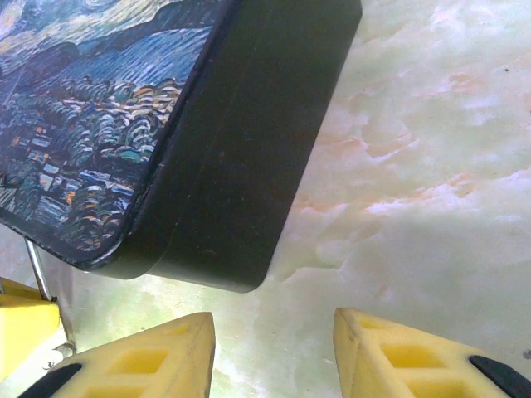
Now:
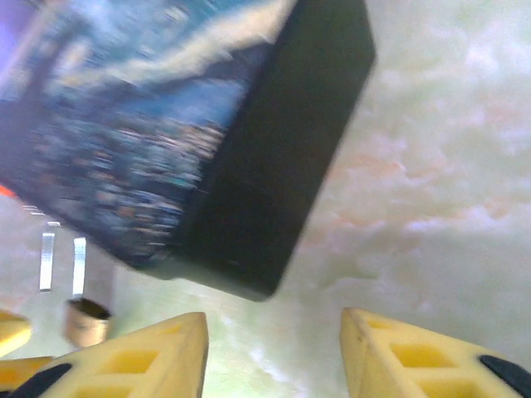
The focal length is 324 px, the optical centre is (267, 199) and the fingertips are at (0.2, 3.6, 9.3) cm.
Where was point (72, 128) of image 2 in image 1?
[5, 103]
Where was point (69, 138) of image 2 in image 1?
[2, 114]
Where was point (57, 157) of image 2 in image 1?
out of view
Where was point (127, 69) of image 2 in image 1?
[65, 25]
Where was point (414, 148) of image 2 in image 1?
[376, 122]
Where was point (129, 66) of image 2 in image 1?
[68, 22]
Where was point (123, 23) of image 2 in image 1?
out of view
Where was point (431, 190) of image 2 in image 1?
[395, 168]
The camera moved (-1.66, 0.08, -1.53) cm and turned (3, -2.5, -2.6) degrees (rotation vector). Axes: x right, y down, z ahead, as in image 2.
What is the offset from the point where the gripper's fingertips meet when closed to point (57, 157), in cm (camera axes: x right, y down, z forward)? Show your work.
Same point in image 1: out of view, so can't triangulate
Depth by eye ≈ 15.9 cm
Right of the camera = (x - centre x) · depth / focal length = (57 - 267) · 15.9 / 324 = -10.3 cm
Down from the camera = (y - centre y) · depth / focal length = (157 - 199) · 15.9 / 324 = -2.1 cm
From the fingertips = (right, down, depth) - fingertips = (-10.3, -2.1, 15.9) - (0.2, 3.6, 9.3) = (-10.5, -5.7, 6.6) cm
Between the fingers? no
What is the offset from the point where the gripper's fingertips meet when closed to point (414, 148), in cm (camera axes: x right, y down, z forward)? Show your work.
Same point in image 1: (376, 122)
Lens distortion: small
Without the rotation = (376, 122) rotated by (-3, 2.5, 2.6) degrees = (394, 144)
Parallax in x = 394 - 414 = -20 px
Pixels from centre = 394 - 267 = 127 px
Depth = (focal length · move right - pixels from centre · move ahead) / parallax = (324 · (-1.66) - 127 · (-1.53)) / (-20) = (-537.84 - (-194.31)) / (-20) = -343.53 / (-20) = 17.2 cm
Right of the camera = (x - centre x) · depth / focal length = (414 - 267) · 17.2 / 324 = 7.8 cm
Down from the camera = (y - centre y) · depth / focal length = (148 - 199) · 17.2 / 324 = -2.7 cm
From the fingertips = (right, down, depth) - fingertips = (7.8, -2.7, 17.2) - (0.2, 3.6, 9.3) = (7.6, -6.3, 7.9) cm
Between the fingers? no
